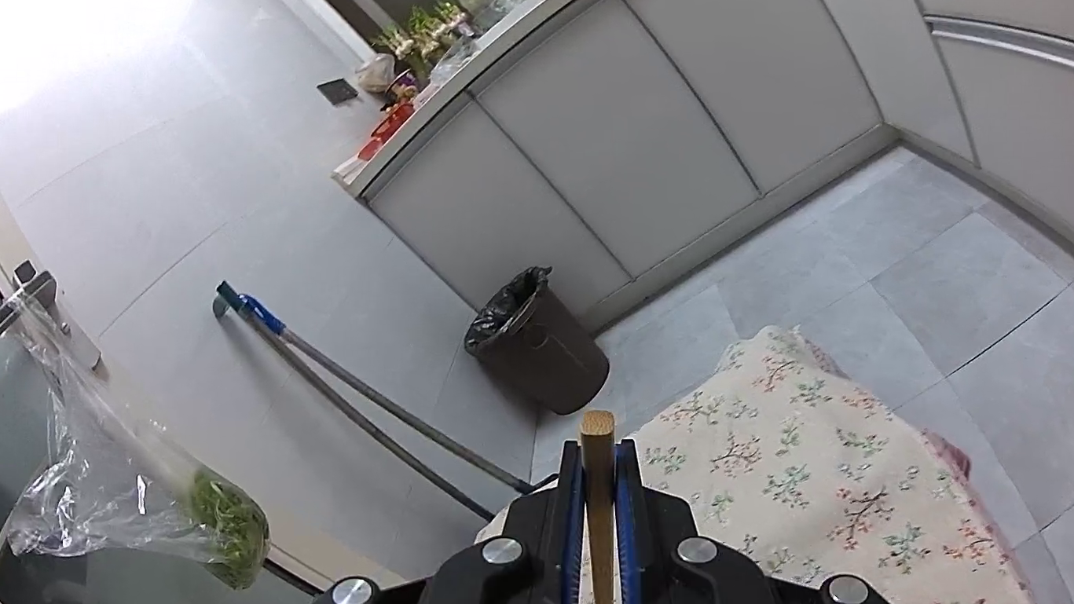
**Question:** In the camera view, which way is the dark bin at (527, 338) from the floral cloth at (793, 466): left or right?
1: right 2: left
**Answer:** 2

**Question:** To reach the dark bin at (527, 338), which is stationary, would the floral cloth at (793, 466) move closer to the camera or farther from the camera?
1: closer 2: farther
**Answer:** 2

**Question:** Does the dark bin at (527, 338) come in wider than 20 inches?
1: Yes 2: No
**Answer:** 2

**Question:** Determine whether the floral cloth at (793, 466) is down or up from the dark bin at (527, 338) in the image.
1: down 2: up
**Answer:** 1

